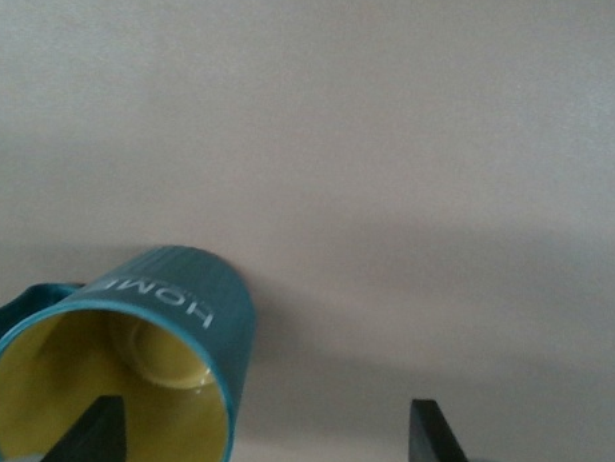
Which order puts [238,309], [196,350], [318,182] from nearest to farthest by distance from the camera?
[196,350]
[238,309]
[318,182]

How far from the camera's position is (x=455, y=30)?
9.04 inches

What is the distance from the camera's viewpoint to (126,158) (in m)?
0.243

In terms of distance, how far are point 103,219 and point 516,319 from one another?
20.8 centimetres

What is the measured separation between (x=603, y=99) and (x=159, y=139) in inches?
8.11

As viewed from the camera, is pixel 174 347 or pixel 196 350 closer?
pixel 196 350

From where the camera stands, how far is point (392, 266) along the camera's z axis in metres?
0.251

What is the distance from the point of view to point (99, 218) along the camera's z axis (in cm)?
24.9

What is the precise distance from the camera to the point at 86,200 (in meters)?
0.248

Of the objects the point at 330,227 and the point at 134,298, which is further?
the point at 330,227

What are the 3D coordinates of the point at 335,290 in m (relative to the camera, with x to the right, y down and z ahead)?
(0.014, 0.029, 0.253)

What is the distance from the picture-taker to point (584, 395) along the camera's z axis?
0.261 meters

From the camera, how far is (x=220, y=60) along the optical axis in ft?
0.768

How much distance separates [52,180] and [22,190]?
0.016 meters

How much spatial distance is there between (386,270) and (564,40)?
13.2 centimetres

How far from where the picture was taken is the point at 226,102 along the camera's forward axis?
238 millimetres

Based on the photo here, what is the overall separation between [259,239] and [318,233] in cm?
2.8

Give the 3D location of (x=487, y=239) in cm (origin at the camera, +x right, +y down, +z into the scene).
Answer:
(8.6, 0.4, 24.7)

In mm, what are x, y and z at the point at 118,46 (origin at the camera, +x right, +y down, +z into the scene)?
(-87, -85, 234)

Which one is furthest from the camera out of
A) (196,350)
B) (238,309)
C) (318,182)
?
(318,182)

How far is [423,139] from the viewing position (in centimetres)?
23.9

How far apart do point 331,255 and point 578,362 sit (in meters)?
0.136
